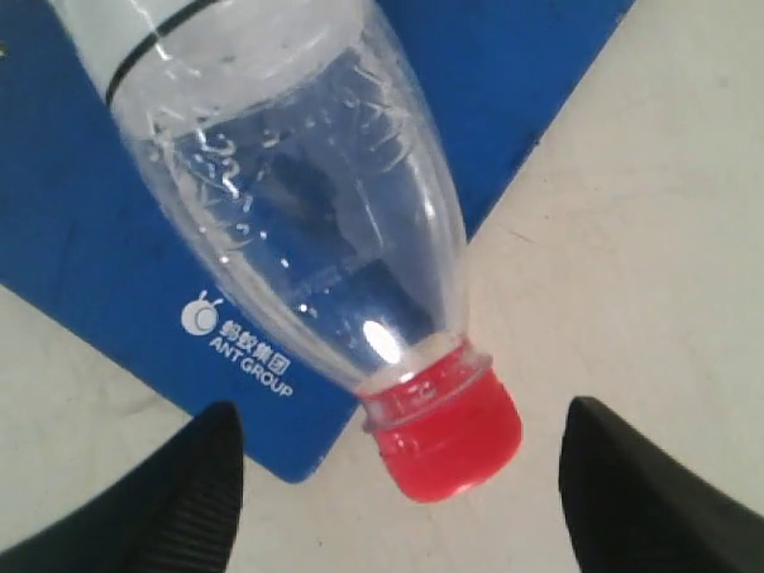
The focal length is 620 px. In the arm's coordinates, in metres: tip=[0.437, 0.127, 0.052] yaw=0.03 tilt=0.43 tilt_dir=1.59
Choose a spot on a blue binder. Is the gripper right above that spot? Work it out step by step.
Blue binder: at (91, 252)
Where the gripper would land: (409, 445)
Error right in the picture ~ -0.085 m
Error up in the picture ~ 0.042 m
Picture right, in the arm's axes = (cos(yaw), sin(yaw)) = (cos(0.03), sin(0.03)) = (1.000, 0.030)
Picture up, in the arm's axes = (-sin(yaw), cos(yaw)) = (-0.030, 1.000)
Move = error right * picture right + error up * picture up = -0.085 * (1.000, 0.030) + 0.042 * (-0.030, 1.000) = (-0.086, 0.039) m
New position = tip + move = (0.437, 0.127) + (-0.086, 0.039) = (0.351, 0.166) m
Length of the move = sqrt((-0.086)**2 + 0.039**2) = 0.094 m
Lined up (within 0.02 m)? 0.094 >= 0.02, so no
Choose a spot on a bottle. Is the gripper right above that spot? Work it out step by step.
Bottle: at (273, 119)
Where the gripper would land: (409, 445)
Error right in the picture ~ -0.028 m
Error up in the picture ~ 0.065 m
Picture right, in the arm's axes = (cos(yaw), sin(yaw)) = (cos(0.03), sin(0.03)) = (1.000, 0.030)
Picture up, in the arm's axes = (-sin(yaw), cos(yaw)) = (-0.030, 1.000)
Move = error right * picture right + error up * picture up = -0.028 * (1.000, 0.030) + 0.065 * (-0.030, 1.000) = (-0.030, 0.064) m
New position = tip + move = (0.437, 0.127) + (-0.030, 0.064) = (0.407, 0.191) m
Length of the move = sqrt((-0.030)**2 + 0.064**2) = 0.071 m
Lined up (within 0.02 m)? 0.071 >= 0.02, so no
